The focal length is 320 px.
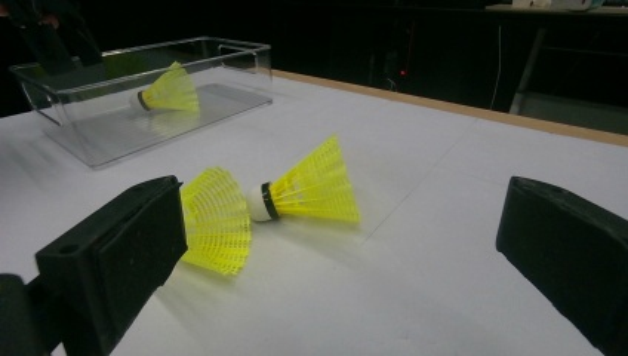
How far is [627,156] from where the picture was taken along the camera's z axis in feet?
1.043

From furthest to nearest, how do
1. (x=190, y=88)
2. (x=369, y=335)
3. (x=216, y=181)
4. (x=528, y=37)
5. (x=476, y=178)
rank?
(x=528, y=37), (x=190, y=88), (x=476, y=178), (x=216, y=181), (x=369, y=335)

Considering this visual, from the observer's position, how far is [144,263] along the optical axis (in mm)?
69

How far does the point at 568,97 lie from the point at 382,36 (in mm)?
729

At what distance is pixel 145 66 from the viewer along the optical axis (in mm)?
437

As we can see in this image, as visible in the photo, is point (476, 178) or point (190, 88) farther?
point (190, 88)

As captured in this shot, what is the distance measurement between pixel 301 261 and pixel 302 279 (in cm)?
1.4

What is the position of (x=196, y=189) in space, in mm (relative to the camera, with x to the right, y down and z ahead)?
(-72, 7, 197)

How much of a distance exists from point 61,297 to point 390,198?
234 mm

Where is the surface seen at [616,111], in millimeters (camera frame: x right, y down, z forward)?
(967, -209, 1020)

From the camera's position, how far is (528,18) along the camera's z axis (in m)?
0.811

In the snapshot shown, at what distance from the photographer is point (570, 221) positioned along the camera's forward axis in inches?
2.72

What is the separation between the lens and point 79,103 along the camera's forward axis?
276 millimetres

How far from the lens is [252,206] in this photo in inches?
8.98

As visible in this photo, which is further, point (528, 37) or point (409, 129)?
point (528, 37)

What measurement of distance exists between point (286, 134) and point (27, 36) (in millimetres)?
243

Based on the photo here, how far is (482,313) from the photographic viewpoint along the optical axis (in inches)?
6.82

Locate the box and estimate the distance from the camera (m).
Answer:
(111, 125), 0.304 m
